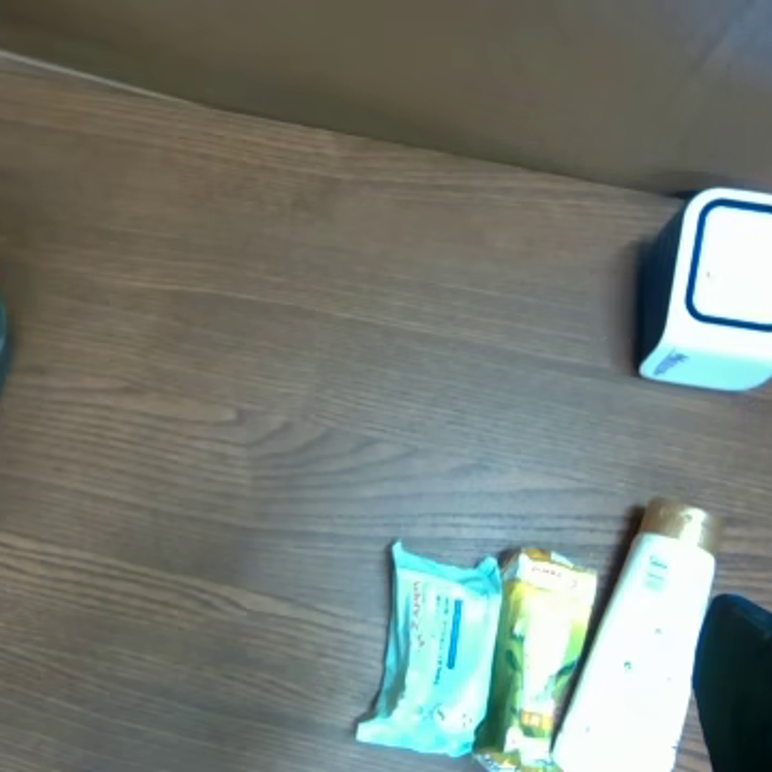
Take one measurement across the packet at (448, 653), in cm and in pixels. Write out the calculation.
True span ≈ 6.5 cm
Endpoints: (388, 643), (489, 661)
Span in the image = √((489 − 388)² + (661 − 643)²) = 103 px
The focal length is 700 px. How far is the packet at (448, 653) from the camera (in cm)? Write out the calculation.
Depth = focal length × true span / span in the image = 700 × 6.5 / 103 = 44.2 cm
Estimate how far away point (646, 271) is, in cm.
54.5
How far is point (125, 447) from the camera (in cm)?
50.6
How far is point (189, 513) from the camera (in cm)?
49.2
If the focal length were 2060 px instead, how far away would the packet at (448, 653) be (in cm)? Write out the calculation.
Depth = focal length × true span / span in the image = 2060 × 6.5 / 103 = 130.0 cm
